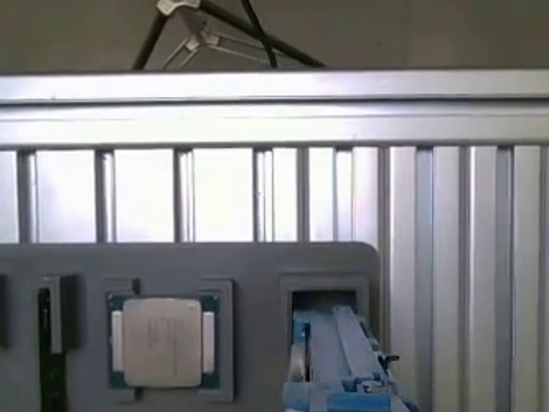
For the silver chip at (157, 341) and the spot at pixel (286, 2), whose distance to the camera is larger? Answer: The spot at pixel (286, 2).
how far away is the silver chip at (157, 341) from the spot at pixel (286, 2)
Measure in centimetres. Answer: Approx. 92.9 centimeters.
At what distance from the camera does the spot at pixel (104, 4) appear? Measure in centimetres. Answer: Approx. 115.6 centimeters.
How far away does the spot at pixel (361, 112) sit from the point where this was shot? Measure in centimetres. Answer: Approx. 32.3 centimeters.
